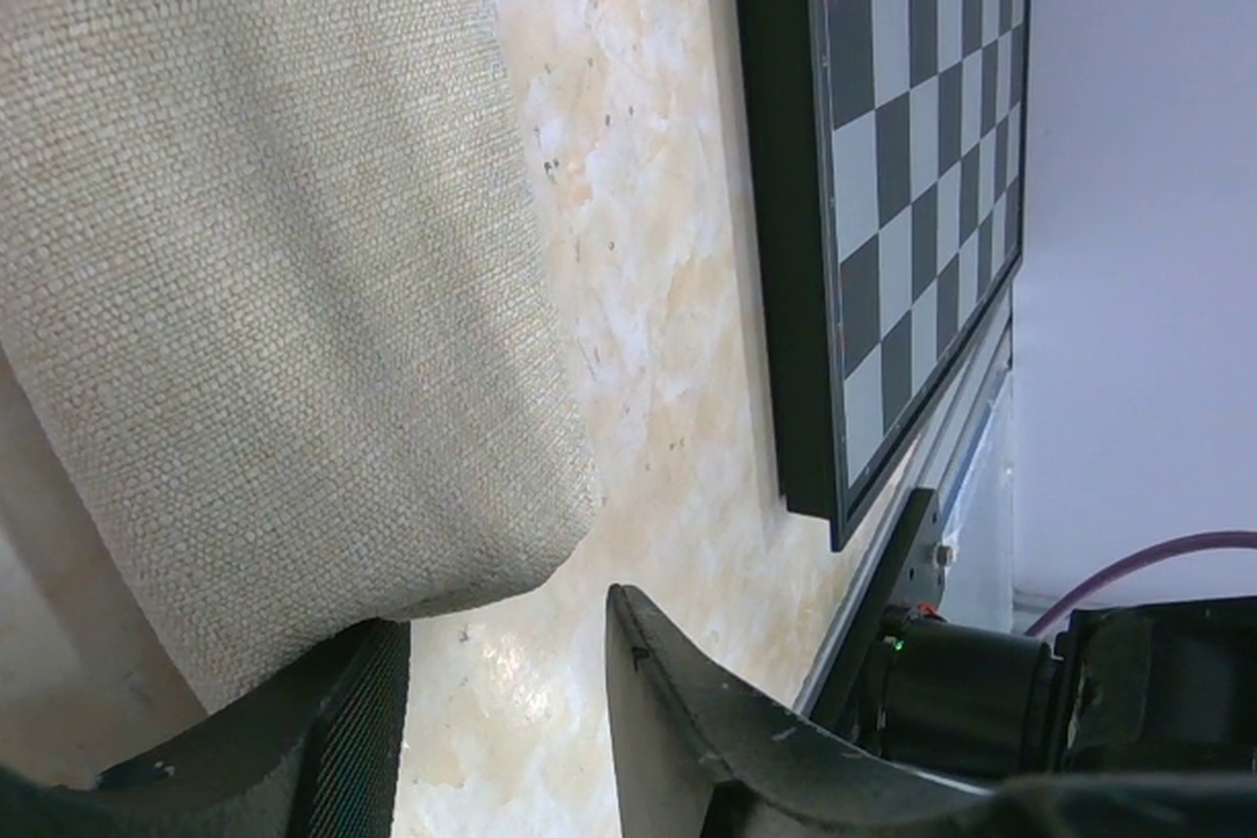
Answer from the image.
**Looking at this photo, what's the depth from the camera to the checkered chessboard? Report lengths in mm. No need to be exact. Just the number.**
297

